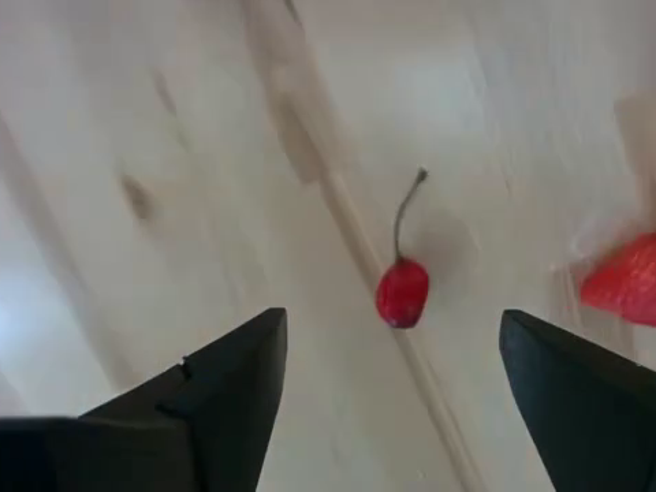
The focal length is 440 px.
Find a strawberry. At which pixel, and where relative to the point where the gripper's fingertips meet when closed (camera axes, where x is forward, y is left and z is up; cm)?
[655,279], offset (2.2, -8.5, 1.0)

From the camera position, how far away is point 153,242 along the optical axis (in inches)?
7.00

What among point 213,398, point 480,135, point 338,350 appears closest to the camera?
point 213,398

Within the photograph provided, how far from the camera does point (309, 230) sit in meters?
0.17

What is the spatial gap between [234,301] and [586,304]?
13.5cm

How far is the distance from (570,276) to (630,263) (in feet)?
0.08

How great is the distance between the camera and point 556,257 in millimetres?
157

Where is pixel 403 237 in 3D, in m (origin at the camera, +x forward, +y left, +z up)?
(0.164, -0.028, 0.003)

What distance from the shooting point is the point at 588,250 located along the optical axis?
6.10 inches

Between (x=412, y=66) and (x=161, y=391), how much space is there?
0.432 feet

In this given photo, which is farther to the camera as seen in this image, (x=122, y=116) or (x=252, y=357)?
(x=122, y=116)

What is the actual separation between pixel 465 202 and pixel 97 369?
0.542 feet

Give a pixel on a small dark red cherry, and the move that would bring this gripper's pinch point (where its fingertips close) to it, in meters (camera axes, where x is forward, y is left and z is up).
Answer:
(402, 290), offset (0.049, -0.010, 0.004)

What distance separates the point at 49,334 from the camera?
0.19 meters

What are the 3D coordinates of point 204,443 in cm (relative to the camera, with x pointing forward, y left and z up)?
(6.3, 1.7, -2.8)

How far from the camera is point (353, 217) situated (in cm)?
16.5

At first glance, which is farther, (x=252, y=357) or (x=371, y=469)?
(x=371, y=469)

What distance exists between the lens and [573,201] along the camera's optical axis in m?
0.15

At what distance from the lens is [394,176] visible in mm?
160
